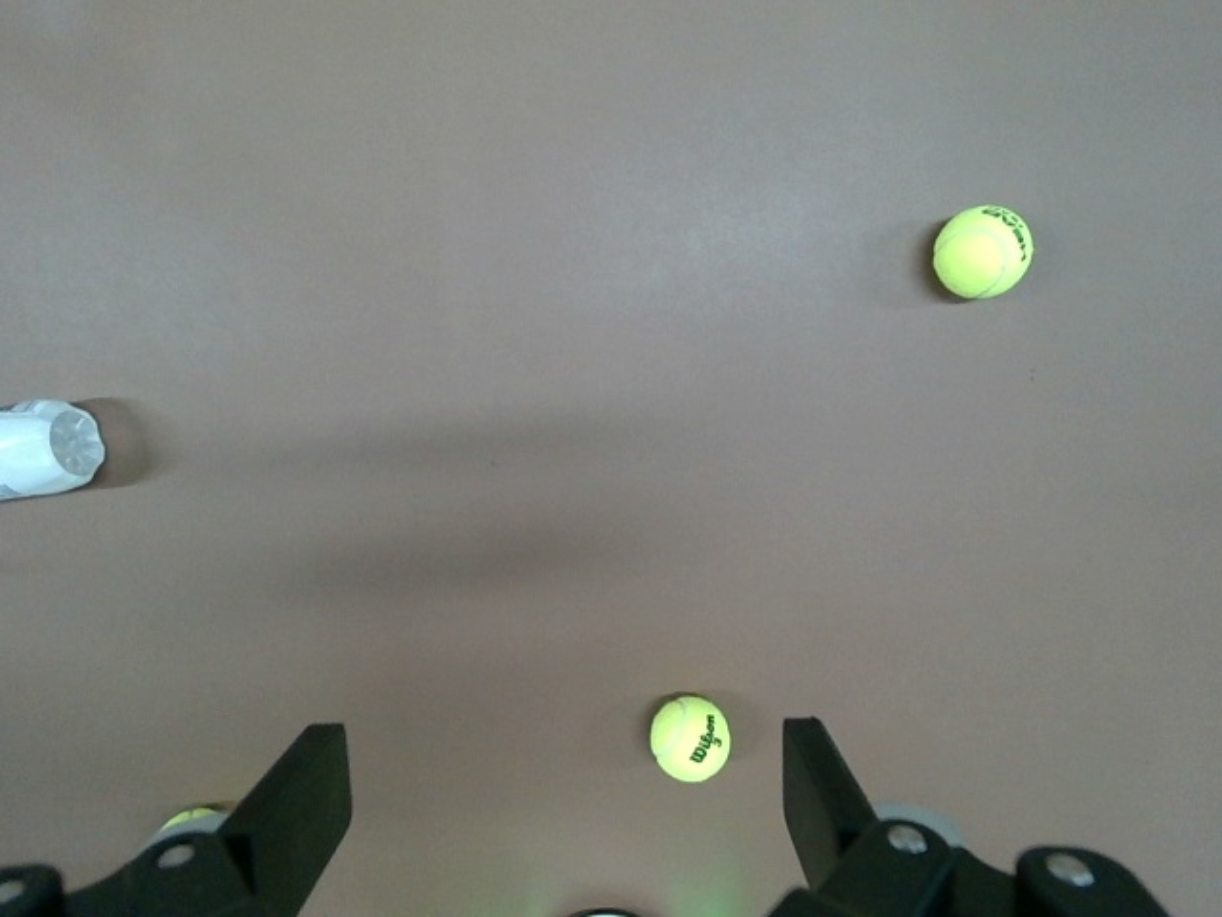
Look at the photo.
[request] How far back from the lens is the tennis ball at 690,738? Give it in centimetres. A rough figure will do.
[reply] 61
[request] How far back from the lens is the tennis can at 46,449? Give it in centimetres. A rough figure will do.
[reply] 55
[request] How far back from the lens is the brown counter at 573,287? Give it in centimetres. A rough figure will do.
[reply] 59
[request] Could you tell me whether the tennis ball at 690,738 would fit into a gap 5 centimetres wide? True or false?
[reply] false
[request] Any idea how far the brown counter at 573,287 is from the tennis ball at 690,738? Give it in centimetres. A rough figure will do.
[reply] 38
